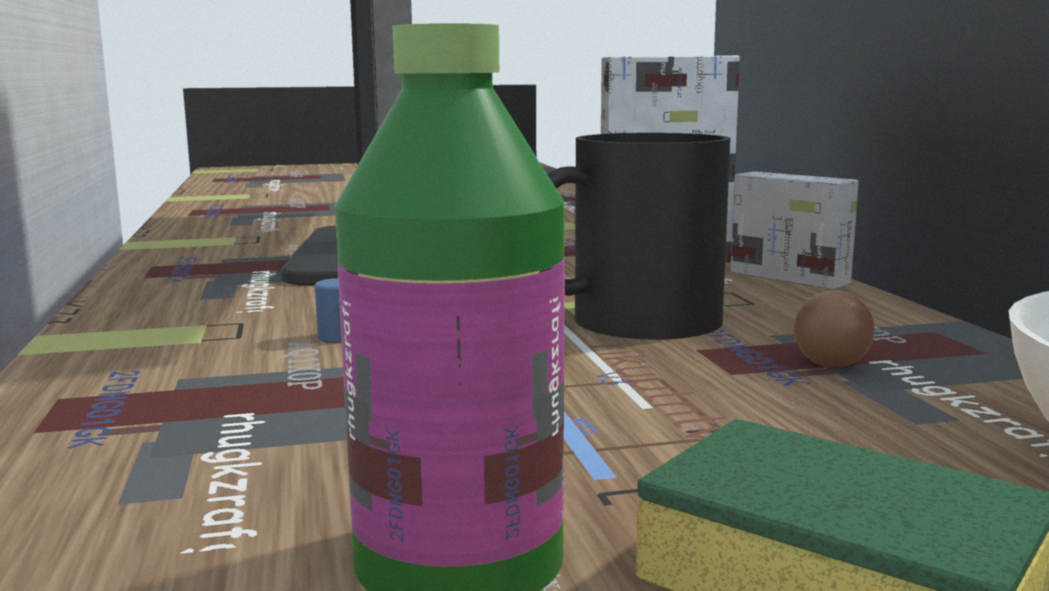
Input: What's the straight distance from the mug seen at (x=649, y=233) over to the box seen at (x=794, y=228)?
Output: approx. 19.2 cm
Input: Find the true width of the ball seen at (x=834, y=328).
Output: approx. 3.9 cm
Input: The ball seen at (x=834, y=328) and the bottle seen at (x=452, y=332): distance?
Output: approx. 28.2 cm
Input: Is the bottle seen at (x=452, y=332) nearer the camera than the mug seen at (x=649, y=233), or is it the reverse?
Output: the bottle
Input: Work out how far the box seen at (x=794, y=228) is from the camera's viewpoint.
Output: approx. 68.8 cm
